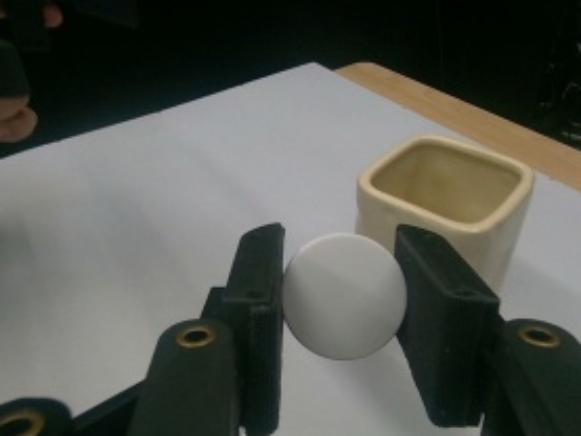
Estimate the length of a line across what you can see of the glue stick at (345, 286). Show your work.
Real size ≈ 2.4 cm
Opposite edges: (345, 233), (345, 359)
Apparent size = 359 - 233 = 126 px
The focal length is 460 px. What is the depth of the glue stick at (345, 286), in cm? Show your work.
Distance from the camera = focal length * real size / apparent size = 460 * 2.4 / 126 = 8.8 cm
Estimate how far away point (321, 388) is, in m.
0.279
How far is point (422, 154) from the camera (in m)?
0.295
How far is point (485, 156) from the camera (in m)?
0.274
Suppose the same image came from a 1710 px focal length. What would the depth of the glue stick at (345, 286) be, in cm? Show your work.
Distance from the camera = focal length * real size / apparent size = 1710 * 2.4 / 126 = 32.6 cm
